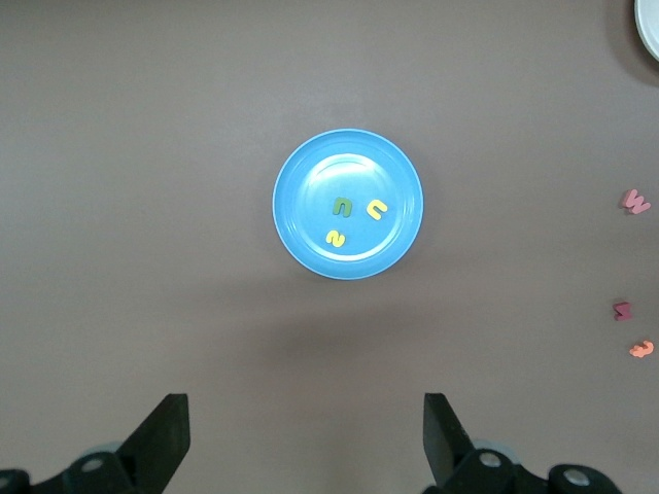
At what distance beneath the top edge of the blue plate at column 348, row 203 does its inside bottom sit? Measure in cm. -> 1.8 centimeters.
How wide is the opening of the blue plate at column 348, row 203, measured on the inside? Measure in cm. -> 18.7 centimeters.
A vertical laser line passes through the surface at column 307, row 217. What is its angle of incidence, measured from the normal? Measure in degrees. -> 6 degrees.
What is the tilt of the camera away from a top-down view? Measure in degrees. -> 8 degrees.
